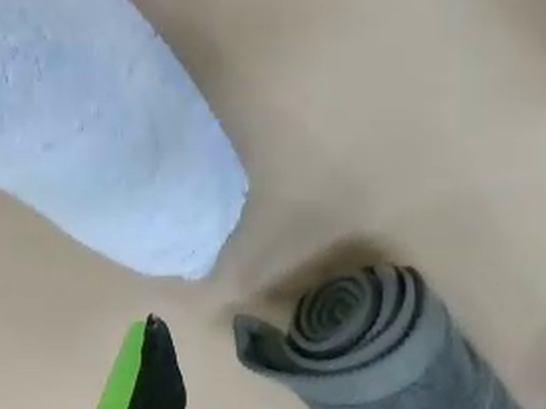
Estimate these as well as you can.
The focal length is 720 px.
- Report the depth value at the point at (229, 318). A rough figure will do.
- 394 millimetres
- The point at (114, 221) and the point at (457, 249): which of them is farther from the lens?
- the point at (457, 249)
- So how far away from us is the point at (322, 130) in this picture? A rough figure will do.
- 353 millimetres
- Which object lies further away from the lens, the point at (241, 193) or the point at (491, 302)?
- the point at (491, 302)
- distance the point at (457, 249) and the point at (114, 221)
A rough figure will do.
- 202 millimetres
- Guess how far the point at (42, 358) is from the lens. A rough figure will do.
- 391 millimetres
- What's the as-the-crow-flies distance from the point at (491, 302) to the point at (229, 318)? A rough figure will do.
- 154 millimetres
- The point at (241, 193) is how far from the point at (42, 358)? A rough figure will do.
- 158 millimetres
